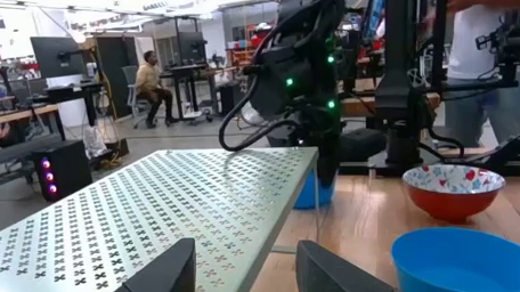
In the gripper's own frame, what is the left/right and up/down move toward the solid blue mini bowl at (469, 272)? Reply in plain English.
The gripper should go 0.259 metres right and 0.157 metres down.

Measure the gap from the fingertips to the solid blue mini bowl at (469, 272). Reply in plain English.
Roughly 0.391 metres.

